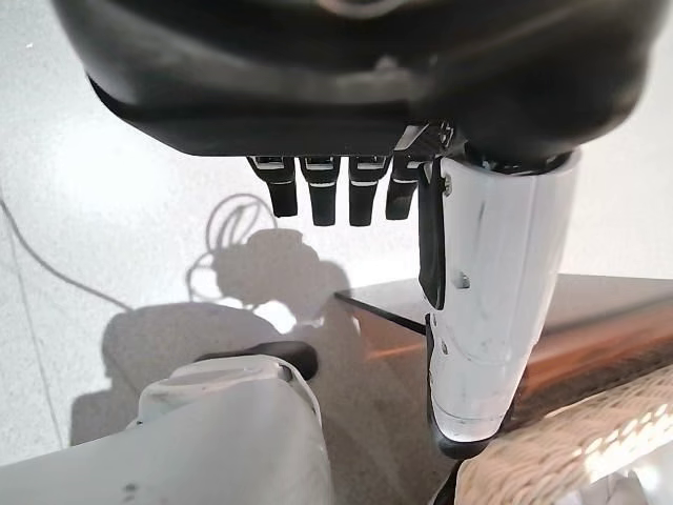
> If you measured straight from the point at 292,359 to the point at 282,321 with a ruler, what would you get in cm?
5.8 centimeters
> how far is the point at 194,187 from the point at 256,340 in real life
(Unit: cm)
24.6 centimeters
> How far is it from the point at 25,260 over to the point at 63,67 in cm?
28.3 centimeters
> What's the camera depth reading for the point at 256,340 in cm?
50.3 centimeters
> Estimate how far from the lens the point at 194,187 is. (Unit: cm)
51.6 centimeters
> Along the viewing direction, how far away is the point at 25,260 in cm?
44.5 centimeters
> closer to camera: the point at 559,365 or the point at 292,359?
the point at 559,365
